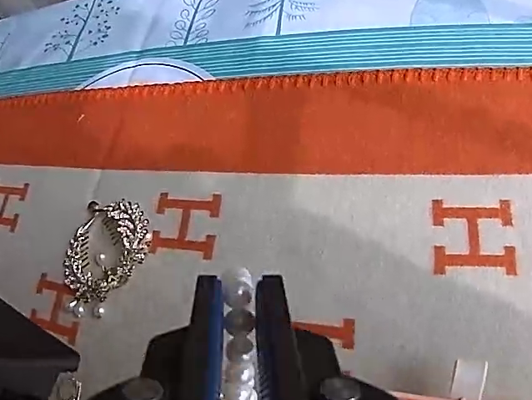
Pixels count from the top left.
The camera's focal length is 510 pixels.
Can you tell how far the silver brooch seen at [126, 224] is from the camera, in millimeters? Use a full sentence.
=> The distance between the lens and the silver brooch seen at [126, 224] is 335 mm.
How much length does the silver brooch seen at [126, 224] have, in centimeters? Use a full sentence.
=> Physically, the silver brooch seen at [126, 224] is about 8.7 cm in length.
